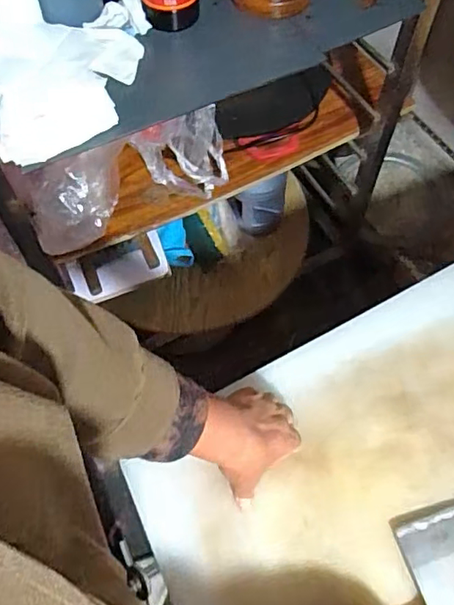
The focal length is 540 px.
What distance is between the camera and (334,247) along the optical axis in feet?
4.133

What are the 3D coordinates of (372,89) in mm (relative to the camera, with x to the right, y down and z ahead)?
(295, -439, 1024)

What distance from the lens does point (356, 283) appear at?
1.271m

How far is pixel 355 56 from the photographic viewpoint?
1.011 metres

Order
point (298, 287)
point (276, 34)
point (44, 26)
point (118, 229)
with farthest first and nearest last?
1. point (298, 287)
2. point (118, 229)
3. point (276, 34)
4. point (44, 26)

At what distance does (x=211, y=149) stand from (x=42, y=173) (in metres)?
0.344

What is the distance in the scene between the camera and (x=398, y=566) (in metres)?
0.602

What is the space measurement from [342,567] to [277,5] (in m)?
0.638

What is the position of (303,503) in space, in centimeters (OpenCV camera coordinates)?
(7.7, 19.0, 61.7)

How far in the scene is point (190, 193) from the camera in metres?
0.941

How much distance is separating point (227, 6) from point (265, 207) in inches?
22.12

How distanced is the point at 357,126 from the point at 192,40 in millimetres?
447

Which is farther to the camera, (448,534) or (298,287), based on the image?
(298,287)

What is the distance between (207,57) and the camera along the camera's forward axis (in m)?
0.638

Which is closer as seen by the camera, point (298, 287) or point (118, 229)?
point (118, 229)

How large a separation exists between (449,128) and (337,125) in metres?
0.418

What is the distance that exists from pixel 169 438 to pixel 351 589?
0.254 meters

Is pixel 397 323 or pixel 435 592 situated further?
pixel 397 323

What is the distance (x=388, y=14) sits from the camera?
0.656 metres

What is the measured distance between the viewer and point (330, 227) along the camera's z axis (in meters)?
1.243

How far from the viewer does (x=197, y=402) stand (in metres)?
0.476

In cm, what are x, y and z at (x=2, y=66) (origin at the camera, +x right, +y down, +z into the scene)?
(-25.0, -26.4, 54.6)

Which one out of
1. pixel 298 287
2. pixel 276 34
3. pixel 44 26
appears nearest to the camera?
pixel 44 26
